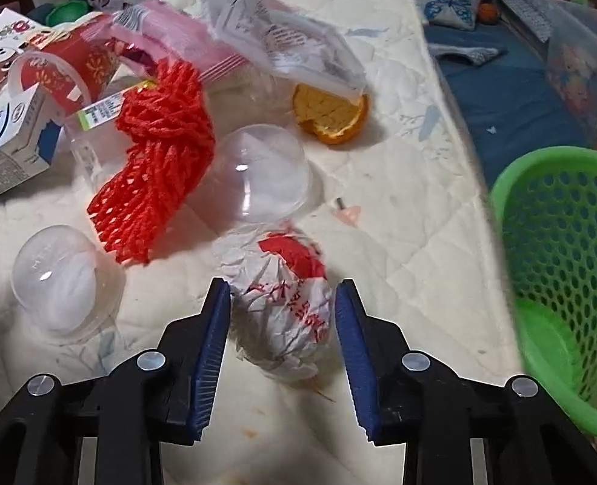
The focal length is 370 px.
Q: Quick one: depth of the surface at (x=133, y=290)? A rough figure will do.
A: about 186 millimeters
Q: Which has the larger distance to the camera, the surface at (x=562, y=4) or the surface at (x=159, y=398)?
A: the surface at (x=562, y=4)
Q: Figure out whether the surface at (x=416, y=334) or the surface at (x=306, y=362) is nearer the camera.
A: the surface at (x=306, y=362)
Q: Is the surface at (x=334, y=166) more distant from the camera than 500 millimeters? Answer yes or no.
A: no
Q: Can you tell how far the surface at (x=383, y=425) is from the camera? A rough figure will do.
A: about 70 millimeters
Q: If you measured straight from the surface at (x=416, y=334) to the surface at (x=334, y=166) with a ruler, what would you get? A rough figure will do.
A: about 119 millimeters
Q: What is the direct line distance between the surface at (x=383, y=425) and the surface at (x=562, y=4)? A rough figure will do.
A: about 1153 millimeters
